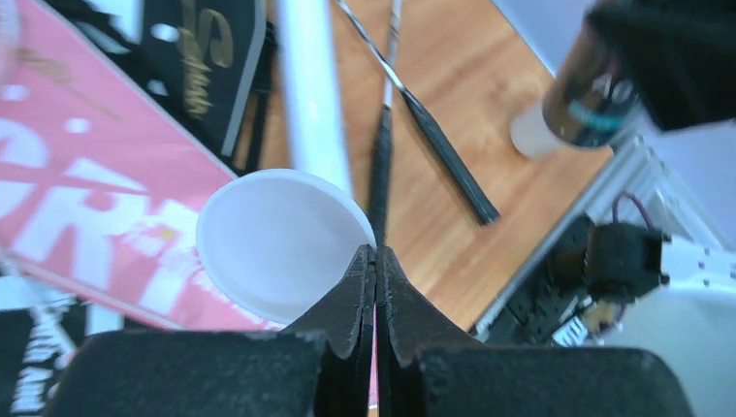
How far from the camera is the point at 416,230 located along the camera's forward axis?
1.727ft

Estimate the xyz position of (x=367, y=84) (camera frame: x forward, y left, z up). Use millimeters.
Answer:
(550, 1, 163)

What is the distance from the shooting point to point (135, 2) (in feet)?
1.530

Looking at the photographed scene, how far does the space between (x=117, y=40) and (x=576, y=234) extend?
621 millimetres

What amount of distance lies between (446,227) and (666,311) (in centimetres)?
38.7

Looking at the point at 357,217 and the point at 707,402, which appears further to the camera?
the point at 707,402

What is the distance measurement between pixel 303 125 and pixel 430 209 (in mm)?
195

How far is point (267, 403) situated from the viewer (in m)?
0.031

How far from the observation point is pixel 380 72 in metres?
0.560

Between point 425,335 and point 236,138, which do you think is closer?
point 425,335

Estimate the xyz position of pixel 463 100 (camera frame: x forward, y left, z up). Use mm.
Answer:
(597, -137, 156)

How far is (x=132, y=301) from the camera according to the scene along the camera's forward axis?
0.391m

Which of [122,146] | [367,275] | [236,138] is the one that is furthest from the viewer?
[236,138]

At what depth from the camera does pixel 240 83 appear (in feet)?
1.573

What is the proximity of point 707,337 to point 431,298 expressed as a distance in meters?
0.482

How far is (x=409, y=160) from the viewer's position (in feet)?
1.794

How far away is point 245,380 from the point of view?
0.105 feet

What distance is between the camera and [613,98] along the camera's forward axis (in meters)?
0.251

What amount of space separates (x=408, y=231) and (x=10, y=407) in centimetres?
41.0

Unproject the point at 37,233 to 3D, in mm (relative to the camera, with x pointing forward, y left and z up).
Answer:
(378, 295, -22)

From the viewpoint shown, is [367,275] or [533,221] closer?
[367,275]

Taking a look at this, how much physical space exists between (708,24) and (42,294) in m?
0.508

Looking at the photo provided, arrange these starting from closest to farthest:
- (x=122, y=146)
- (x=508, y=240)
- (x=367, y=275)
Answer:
(x=367, y=275)
(x=122, y=146)
(x=508, y=240)
